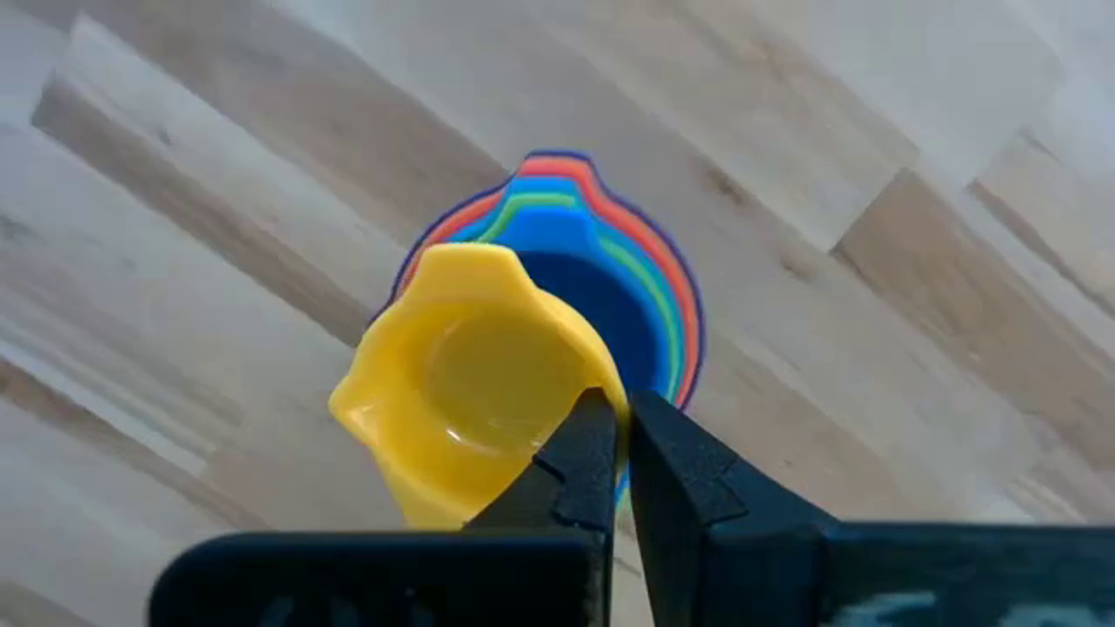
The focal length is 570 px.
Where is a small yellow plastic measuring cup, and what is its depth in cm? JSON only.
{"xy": [481, 356], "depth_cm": 12.0}
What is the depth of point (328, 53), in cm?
18.6
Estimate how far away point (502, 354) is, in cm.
11.9
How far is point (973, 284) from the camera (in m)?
0.20
